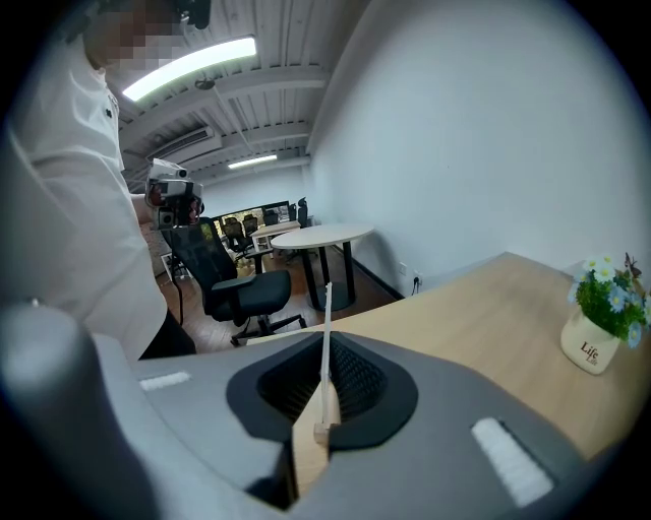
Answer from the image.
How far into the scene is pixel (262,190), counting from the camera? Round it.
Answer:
524 cm or so.
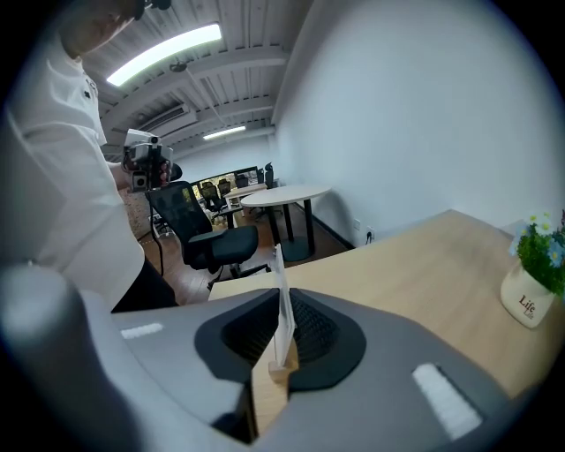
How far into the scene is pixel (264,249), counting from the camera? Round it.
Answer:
196 cm or so.
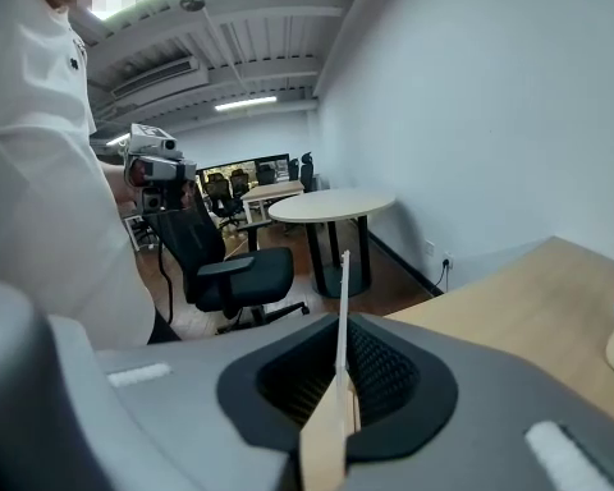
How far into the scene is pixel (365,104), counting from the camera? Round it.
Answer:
169 cm or so.
